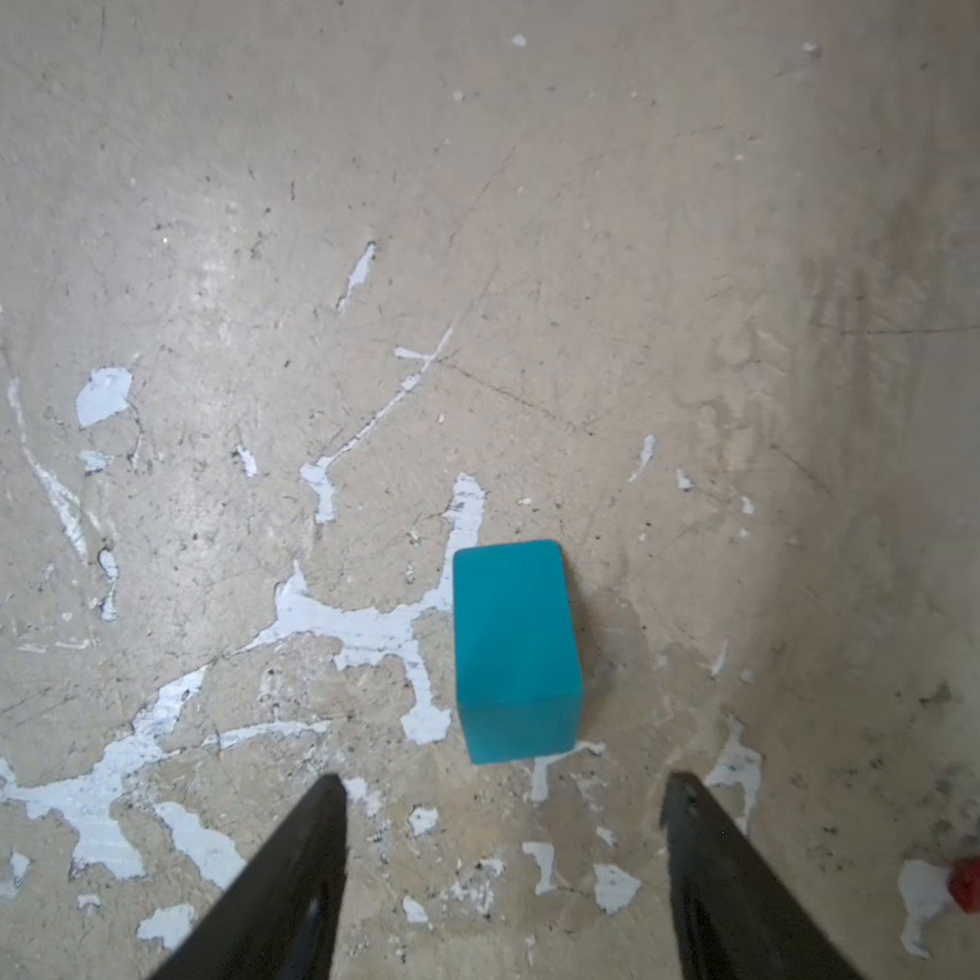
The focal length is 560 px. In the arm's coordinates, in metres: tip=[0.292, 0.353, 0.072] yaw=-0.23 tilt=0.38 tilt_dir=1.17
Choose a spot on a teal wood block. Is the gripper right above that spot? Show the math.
Teal wood block: at (519, 677)
Spot straight below the gripper: (487, 713)
Error right in the image ≈ 0.008 m
Error up in the image ≈ 0.007 m
Image right, in the arm's axes = (cos(yaw), sin(yaw)) = (cos(-0.23), sin(-0.23)) = (0.974, -0.228)
Image up, in the arm's axes = (-sin(yaw), cos(yaw)) = (0.228, 0.974)
Move = error right * image right + error up * image up = 0.008 * (0.974, -0.228) + 0.007 * (0.228, 0.974) = (0.009, 0.005) m
New position = tip + move = (0.292, 0.353) + (0.009, 0.005) = (0.301, 0.358) m
Length of the move = sqrt(0.009^2 + 0.005^2) = 0.010 m
Lined up (within 0.02 m)? 0.010 < 0.02, so yes
